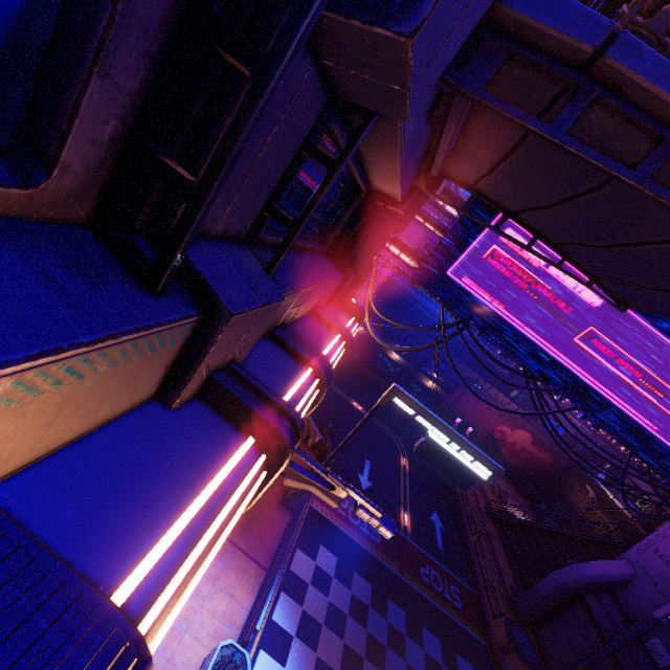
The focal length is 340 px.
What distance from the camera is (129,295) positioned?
4.80 feet

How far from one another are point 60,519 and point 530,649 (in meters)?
24.0

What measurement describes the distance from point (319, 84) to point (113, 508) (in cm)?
255

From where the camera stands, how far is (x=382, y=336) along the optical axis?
36781 mm

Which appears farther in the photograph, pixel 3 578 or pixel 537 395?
pixel 537 395

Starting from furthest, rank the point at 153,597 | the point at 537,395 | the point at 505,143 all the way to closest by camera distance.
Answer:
the point at 537,395, the point at 505,143, the point at 153,597

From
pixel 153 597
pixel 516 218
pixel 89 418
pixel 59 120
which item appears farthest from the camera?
pixel 516 218

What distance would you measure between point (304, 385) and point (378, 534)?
16.8 meters

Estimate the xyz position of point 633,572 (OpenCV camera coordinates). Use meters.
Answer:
(14.74, 11.69, 16.52)

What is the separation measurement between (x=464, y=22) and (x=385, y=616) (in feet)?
57.3

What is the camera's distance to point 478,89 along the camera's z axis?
7.77 ft

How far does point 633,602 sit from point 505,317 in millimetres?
15809

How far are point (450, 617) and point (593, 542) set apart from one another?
16631 mm

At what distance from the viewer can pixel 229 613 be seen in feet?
32.7

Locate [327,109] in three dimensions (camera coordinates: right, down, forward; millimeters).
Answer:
(-59, -1685, 2502)

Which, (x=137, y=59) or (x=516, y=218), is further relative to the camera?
(x=516, y=218)

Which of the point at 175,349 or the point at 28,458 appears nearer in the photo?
the point at 28,458

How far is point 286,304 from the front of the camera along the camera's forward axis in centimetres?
353

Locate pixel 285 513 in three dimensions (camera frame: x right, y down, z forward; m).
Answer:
(-2.10, 7.54, 14.15)

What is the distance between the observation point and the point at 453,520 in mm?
22562

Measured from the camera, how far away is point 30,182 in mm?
1204

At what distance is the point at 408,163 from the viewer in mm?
4141

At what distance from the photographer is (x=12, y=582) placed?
1.01 metres
